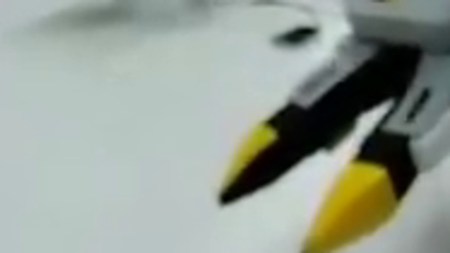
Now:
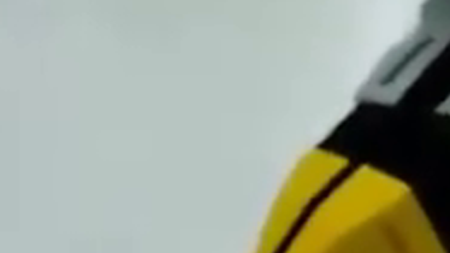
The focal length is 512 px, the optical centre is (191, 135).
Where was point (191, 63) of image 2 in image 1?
[161, 137]
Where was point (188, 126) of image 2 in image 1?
[161, 182]
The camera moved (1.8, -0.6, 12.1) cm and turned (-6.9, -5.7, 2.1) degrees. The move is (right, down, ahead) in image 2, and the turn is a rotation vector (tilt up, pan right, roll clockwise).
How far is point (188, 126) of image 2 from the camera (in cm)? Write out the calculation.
In image 1: (161, 182)
Lens distortion: small
Corrected for the turn = (161, 182) rotated by (6.9, 5.7, -2.1) degrees = (213, 120)
Disparity in x = 213 - 188 = 25 px
Pixels from centre = 213 - 191 = 22 px
Depth = (focal length * move right - pixels from centre * move ahead) / disparity = (512 * 1.8 - 22 * 12.1) / 25 = (921.6 - 266.2) / 25 = 655.4 / 25 = 26.2 cm
